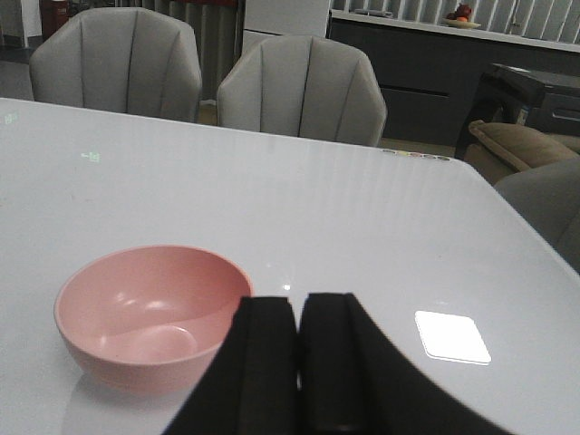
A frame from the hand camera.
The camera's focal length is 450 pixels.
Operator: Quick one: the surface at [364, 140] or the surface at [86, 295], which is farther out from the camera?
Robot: the surface at [364, 140]
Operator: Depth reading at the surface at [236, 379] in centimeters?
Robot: approximately 8.3 cm
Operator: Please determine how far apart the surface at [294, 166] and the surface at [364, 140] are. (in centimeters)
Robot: approximately 55.1 cm
